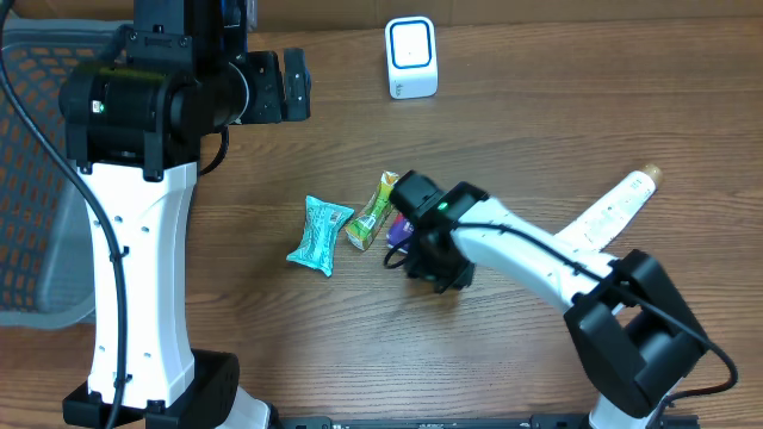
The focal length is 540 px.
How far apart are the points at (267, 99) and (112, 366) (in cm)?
26.5
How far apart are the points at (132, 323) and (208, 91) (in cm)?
17.1
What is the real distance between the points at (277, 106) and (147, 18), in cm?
15.2
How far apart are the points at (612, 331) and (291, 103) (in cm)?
35.5
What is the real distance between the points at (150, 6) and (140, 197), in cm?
13.7
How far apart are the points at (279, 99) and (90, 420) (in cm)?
30.7
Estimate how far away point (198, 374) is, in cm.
46.0
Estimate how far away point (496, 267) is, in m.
0.57
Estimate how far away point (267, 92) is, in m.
0.51
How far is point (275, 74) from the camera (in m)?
0.51
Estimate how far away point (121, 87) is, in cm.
34.4
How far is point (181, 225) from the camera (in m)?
0.40
